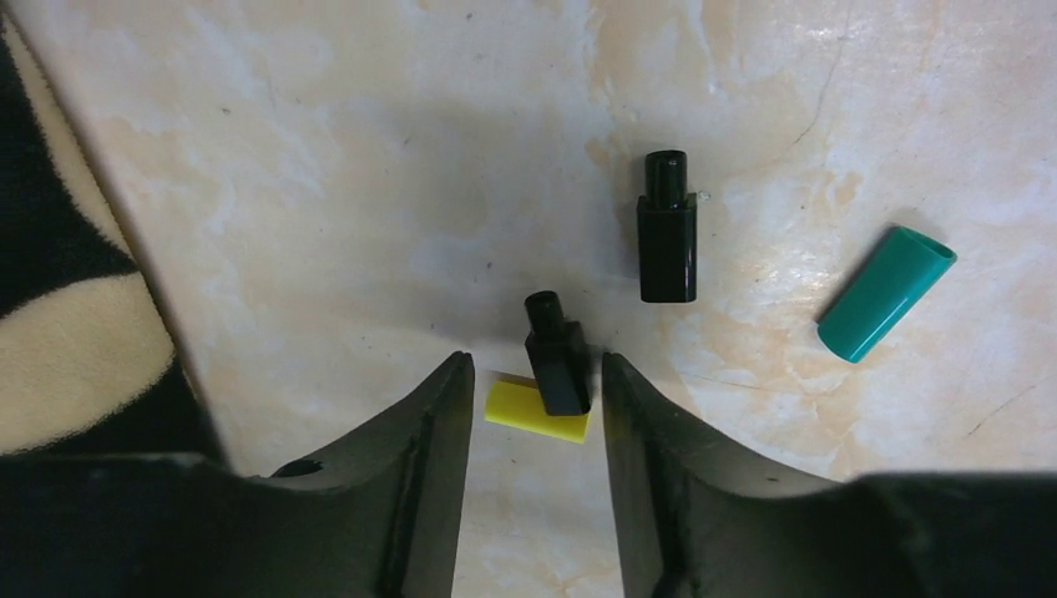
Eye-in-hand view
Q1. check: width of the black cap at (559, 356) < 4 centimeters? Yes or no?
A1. yes

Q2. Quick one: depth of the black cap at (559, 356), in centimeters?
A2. about 14.0 centimeters

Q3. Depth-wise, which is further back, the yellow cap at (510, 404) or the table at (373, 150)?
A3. the yellow cap

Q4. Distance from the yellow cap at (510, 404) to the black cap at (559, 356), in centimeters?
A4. about 2.7 centimeters

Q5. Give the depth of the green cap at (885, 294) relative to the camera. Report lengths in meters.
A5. about 0.116 meters

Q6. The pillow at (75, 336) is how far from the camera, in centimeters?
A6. about 15.4 centimeters

